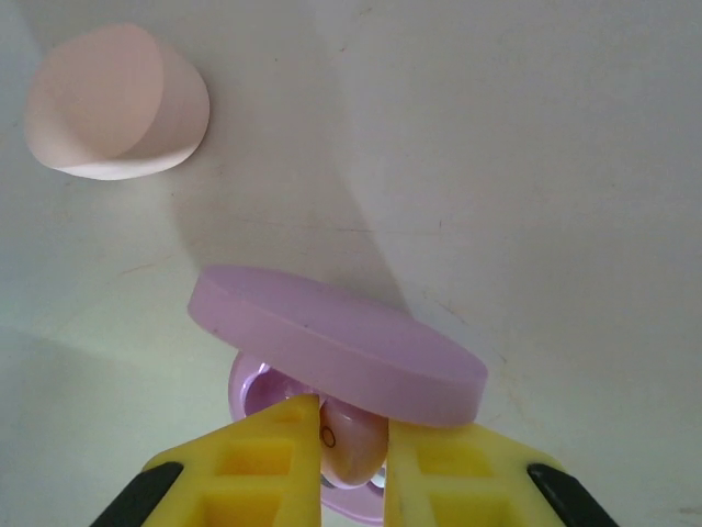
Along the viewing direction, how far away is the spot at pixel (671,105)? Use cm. 9.4 cm.
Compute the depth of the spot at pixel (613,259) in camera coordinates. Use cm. 9.7 cm.
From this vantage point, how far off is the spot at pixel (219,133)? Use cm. 13.8 cm.
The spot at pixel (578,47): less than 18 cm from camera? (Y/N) Y.
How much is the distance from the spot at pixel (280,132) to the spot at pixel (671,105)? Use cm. 9.9 cm.
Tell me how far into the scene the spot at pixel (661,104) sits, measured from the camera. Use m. 0.094 m.
